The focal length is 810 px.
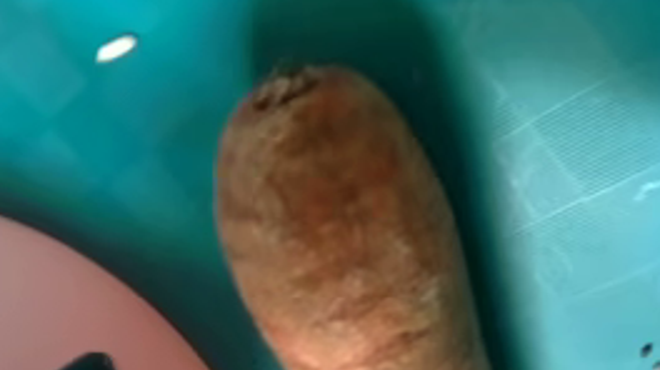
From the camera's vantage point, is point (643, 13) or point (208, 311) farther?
point (208, 311)

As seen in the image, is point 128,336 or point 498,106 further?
point 128,336

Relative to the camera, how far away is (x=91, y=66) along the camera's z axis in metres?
0.124

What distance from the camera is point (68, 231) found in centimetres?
14.3

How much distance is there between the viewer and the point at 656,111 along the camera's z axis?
0.096 m

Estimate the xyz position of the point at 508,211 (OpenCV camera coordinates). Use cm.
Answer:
(2.5, 0.4, 11.0)

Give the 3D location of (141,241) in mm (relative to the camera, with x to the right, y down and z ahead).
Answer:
(-31, 9, 139)

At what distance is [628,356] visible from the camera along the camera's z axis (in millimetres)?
116

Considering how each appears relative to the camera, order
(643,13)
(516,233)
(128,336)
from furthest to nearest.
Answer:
(128,336), (516,233), (643,13)

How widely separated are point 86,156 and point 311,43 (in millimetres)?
46

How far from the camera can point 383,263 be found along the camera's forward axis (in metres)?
0.094

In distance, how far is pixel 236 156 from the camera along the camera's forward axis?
0.307 feet

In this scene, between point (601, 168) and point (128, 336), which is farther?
point (128, 336)

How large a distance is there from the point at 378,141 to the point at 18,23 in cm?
6.5

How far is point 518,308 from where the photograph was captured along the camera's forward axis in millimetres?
118

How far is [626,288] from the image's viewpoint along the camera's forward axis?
0.361 feet

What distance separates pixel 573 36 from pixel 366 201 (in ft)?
0.106

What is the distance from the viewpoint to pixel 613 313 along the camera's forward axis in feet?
0.370

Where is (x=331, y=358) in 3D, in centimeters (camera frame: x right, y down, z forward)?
(0.0, 2.1, 10.0)

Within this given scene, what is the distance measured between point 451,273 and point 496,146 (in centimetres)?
1.8

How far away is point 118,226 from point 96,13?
0.037 m

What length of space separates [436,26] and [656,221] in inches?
1.51

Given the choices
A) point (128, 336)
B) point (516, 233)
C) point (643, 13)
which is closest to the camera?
point (643, 13)
